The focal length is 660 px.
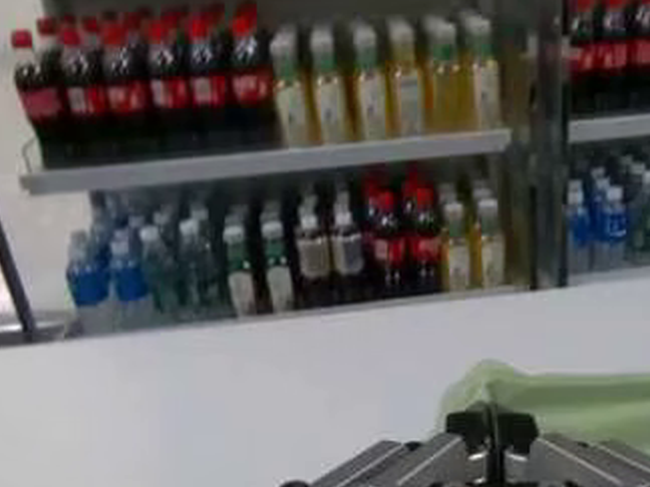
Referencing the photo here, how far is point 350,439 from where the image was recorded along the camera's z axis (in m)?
0.374

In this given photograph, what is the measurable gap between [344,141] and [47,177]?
511 millimetres

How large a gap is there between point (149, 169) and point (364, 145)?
37.4cm

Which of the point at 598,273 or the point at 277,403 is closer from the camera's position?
the point at 277,403

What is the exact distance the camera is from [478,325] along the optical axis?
1.508ft

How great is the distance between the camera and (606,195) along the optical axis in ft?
4.201

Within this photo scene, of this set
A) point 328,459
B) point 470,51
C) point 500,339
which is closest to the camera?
point 328,459

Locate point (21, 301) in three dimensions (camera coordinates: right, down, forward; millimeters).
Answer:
(-518, 103, 1269)

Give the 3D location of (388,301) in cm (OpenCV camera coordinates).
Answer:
(13.0, 11.7, 132.1)

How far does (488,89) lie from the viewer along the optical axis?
1203 mm

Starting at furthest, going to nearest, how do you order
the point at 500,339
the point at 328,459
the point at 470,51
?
the point at 470,51
the point at 500,339
the point at 328,459

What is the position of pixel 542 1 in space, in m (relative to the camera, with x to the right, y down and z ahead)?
(0.360, -0.403, 1.052)

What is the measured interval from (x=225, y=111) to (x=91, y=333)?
49.5 cm

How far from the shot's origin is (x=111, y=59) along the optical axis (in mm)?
1194

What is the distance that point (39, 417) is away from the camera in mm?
438

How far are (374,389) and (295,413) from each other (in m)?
0.050

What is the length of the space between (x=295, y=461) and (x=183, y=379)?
0.120 m

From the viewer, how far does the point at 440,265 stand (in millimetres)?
1337

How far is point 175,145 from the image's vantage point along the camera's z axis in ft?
4.116

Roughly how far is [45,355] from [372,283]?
0.905 metres

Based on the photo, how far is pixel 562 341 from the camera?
1.401 ft

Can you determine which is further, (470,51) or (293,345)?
(470,51)
